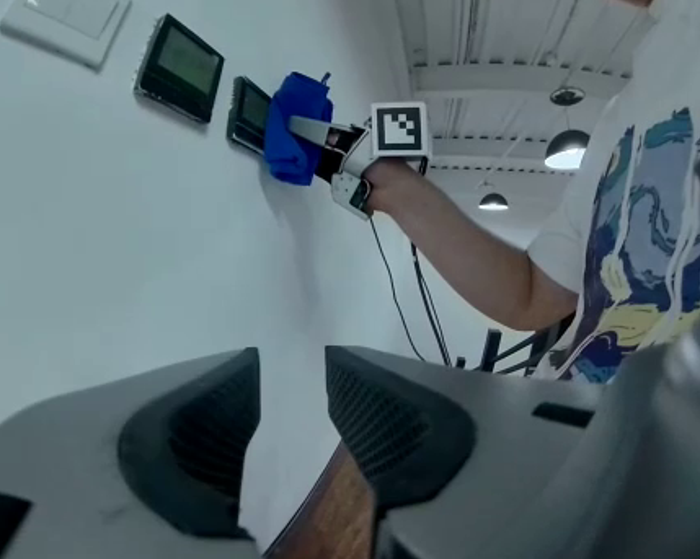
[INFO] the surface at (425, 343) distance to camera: 159.6 inches
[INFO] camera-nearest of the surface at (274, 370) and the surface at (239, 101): The surface at (239, 101)
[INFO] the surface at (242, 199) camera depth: 10.9 inches
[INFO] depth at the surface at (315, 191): 18.7 inches
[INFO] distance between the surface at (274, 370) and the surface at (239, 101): 16.8 inches
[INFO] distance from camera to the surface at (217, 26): 6.5 inches
